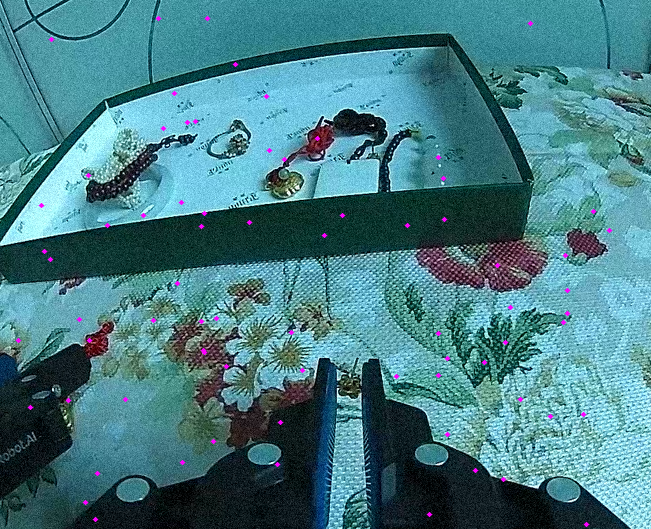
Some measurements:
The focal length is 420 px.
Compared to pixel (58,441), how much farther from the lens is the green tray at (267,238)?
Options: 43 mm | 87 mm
87 mm
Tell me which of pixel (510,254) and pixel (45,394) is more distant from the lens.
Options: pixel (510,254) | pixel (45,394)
pixel (510,254)
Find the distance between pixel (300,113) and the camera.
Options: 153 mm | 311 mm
311 mm
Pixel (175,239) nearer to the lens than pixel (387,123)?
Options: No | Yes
Yes
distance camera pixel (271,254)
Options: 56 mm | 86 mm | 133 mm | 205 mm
205 mm
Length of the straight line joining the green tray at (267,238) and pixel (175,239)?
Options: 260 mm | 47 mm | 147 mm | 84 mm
47 mm
